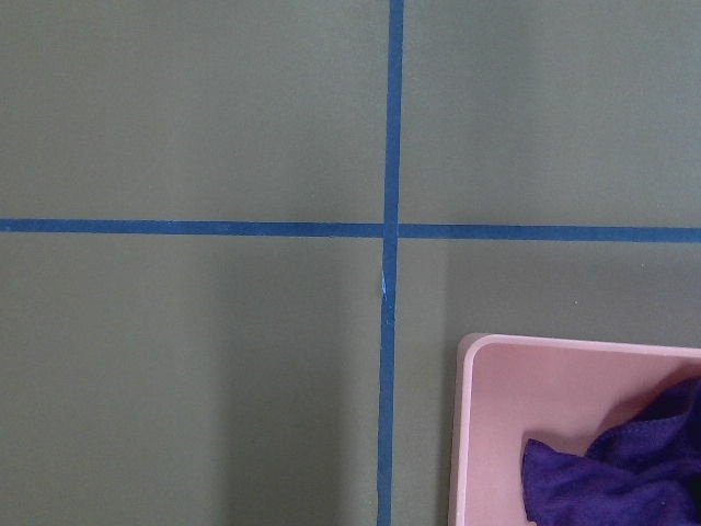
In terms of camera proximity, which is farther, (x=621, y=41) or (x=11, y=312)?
(x=11, y=312)

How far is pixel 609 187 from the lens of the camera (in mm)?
348

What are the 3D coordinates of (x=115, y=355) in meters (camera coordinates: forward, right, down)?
(0.375, -0.175, 0.070)

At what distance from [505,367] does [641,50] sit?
0.780 ft

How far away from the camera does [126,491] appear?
0.371m

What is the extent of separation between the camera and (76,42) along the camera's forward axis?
38.5 centimetres

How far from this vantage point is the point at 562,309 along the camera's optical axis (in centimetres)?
34.8

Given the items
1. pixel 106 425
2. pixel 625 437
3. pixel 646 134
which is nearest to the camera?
pixel 625 437

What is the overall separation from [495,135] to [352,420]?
0.737 feet

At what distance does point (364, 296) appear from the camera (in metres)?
0.361

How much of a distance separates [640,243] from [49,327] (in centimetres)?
43.0

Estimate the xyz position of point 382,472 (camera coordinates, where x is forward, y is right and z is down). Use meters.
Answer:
(0.356, 0.022, 0.148)

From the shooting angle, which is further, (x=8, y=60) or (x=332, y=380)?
(x=8, y=60)

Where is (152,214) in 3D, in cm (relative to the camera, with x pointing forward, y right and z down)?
(37.6, -14.8, -3.5)

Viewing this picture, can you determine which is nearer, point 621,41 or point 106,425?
point 621,41

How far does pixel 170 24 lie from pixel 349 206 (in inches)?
7.61

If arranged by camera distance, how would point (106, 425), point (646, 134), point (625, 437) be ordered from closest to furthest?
1. point (625, 437)
2. point (646, 134)
3. point (106, 425)

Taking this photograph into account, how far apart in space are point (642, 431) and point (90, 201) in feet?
1.353

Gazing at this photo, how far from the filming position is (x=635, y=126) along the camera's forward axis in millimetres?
347

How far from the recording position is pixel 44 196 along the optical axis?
1.259 feet

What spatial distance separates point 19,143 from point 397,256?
0.989 ft

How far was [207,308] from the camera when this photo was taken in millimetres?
370

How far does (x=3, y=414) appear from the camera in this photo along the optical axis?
0.381 m
